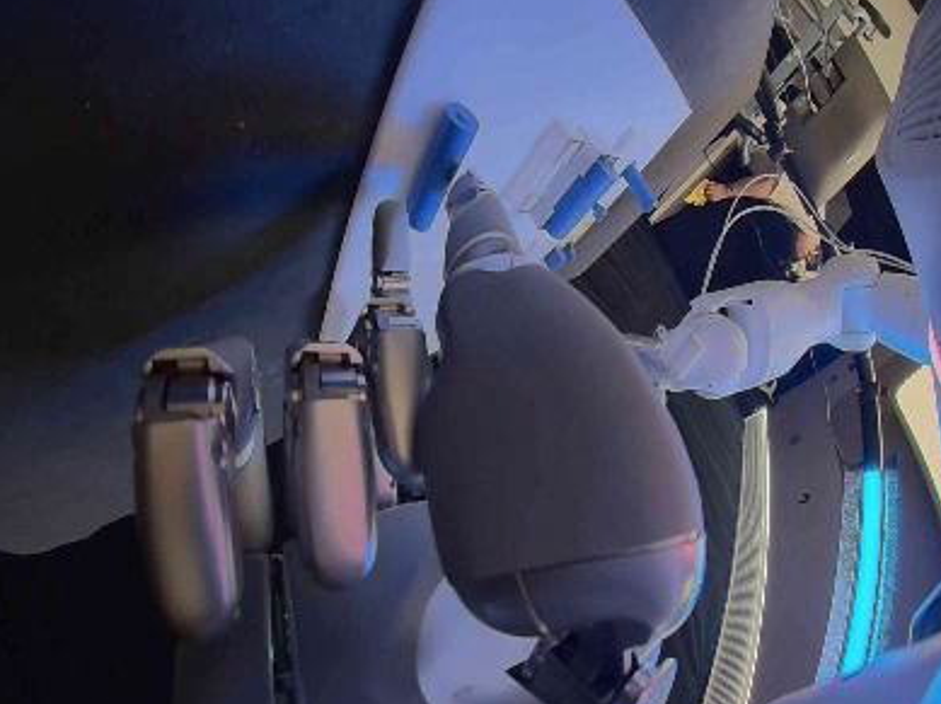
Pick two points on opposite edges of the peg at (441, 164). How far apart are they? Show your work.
Real size ≈ 4.9 cm
Edge pixels: (415, 229), (464, 108)
Size in pixels = √((464 − 415)² + (229 − 108)²) = 131 px
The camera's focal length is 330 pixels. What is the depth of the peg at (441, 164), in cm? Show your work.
Distance from the camera = focal length × real size / size in pixels = 330 × 4.9 / 131 = 12.3 cm
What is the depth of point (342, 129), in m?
0.103
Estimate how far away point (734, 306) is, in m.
0.330
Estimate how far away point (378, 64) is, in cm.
9.2
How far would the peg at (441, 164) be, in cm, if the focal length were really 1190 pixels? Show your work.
Distance from the camera = focal length × real size / size in pixels = 1190 × 4.9 / 131 = 44.5 cm
